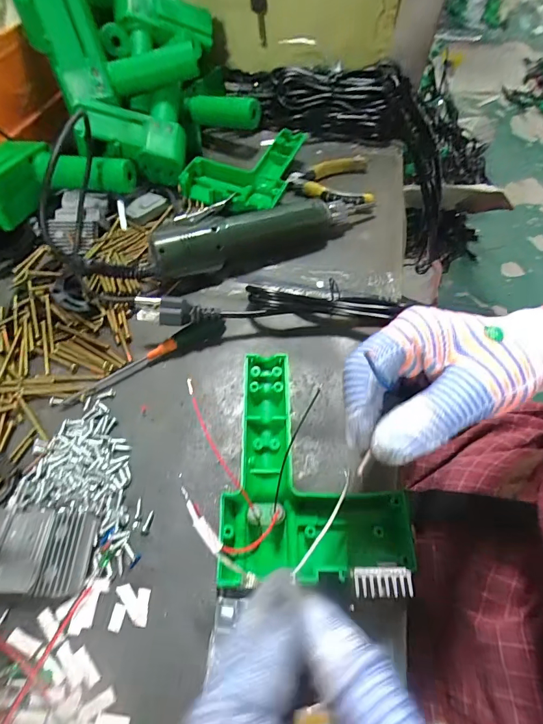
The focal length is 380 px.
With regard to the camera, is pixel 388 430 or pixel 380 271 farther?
pixel 380 271

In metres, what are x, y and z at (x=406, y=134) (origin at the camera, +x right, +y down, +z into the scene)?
(0.193, -0.326, 0.541)

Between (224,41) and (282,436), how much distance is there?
0.624m

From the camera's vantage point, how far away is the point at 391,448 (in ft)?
0.569

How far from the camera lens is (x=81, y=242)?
0.394 meters

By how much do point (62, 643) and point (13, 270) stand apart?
0.331 meters

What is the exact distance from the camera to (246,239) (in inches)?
14.88

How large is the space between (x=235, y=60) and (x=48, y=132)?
1.009 ft

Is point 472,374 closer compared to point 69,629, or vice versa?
point 472,374

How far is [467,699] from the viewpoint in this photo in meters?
0.276

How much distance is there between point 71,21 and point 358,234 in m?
0.378

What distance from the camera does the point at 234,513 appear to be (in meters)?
0.253

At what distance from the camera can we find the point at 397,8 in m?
0.517

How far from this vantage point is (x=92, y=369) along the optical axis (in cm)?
32.2

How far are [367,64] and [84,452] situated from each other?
2.055ft

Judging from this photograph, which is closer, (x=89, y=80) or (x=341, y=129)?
(x=89, y=80)

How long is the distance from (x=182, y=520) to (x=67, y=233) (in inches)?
12.39

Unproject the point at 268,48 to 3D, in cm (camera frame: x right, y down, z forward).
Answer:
(-0.4, -46.9, 56.5)

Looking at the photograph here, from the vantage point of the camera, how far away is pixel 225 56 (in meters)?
0.586

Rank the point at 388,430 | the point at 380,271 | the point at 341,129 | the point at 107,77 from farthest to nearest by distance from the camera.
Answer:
the point at 341,129 → the point at 107,77 → the point at 380,271 → the point at 388,430

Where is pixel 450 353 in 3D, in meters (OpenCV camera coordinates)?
(0.089, -0.004, 0.189)

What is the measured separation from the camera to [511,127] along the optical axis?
6.622ft

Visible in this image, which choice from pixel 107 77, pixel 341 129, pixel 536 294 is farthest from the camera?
pixel 536 294
